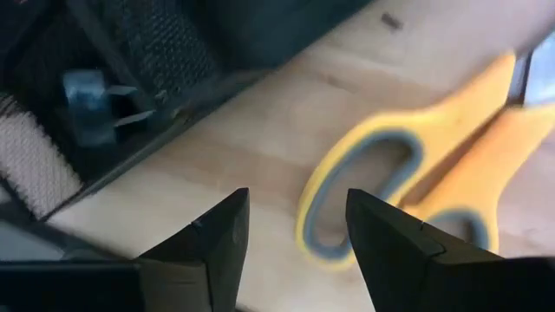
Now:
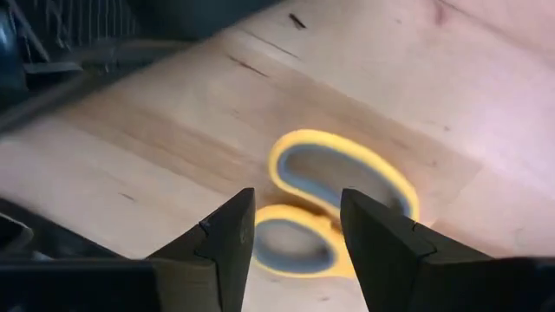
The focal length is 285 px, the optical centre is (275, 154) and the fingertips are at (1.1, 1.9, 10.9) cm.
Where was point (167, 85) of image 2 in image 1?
[248, 117]
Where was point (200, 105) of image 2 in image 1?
[283, 131]
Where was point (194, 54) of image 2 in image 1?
[276, 81]
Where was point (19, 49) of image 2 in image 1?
[110, 105]
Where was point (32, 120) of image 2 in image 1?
[126, 171]
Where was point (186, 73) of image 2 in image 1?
[268, 102]
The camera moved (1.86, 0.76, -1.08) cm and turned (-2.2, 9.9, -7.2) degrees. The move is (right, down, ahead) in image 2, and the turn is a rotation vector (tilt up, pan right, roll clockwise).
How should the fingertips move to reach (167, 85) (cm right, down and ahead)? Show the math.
In image 1: (248, 117)
Lens distortion: small
Without the rotation = (248, 117) rotated by (2.2, -9.9, 7.2) degrees = (203, 98)
Disparity in x = 203 - 167 = 36 px
Pixels from centre = 203 - 275 = -72 px
Depth = (focal length · move right - pixels from centre · move ahead) / disparity = (285 · 1.86 - (-72) · (-1.08)) / 36 = (530.1 - 77.76) / 36 = 452.34 / 36 = 12.6 cm
Right of the camera = (x - centre x) · depth / focal length = (167 - 275) · 12.6 / 285 = -4.8 cm
Down from the camera = (y - centre y) · depth / focal length = (85 - 154) · 12.6 / 285 = -3.1 cm
Offset = (right, down, depth) - fingertips = (-4.8, -3.1, 12.6) - (1.1, 1.9, 10.9) = (-5.9, -5.0, 1.7) cm
If I closed now, would that point be between the fingertips? no
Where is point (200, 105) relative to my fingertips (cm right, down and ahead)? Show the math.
In image 1: (283, 131)
Lens distortion: small
Without the rotation = (283, 131) rotated by (2.2, -9.9, 7.2) degrees = (237, 118)
Disparity in x = 237 - 200 = 37 px
Pixels from centre = 237 - 275 = -38 px
Depth = (focal length · move right - pixels from centre · move ahead) / disparity = (285 · 1.86 - (-38) · (-1.08)) / 37 = (530.1 - 41.04) / 37 = 489.06 / 37 = 13.2 cm
Right of the camera = (x - centre x) · depth / focal length = (200 - 275) · 13.2 / 285 = -3.5 cm
Down from the camera = (y - centre y) · depth / focal length = (105 - 154) · 13.2 / 285 = -2.3 cm
Offset = (right, down, depth) - fingertips = (-3.5, -2.3, 13.2) - (1.1, 1.9, 10.9) = (-4.6, -4.2, 2.3) cm
If I closed now, would that point be between the fingertips? no
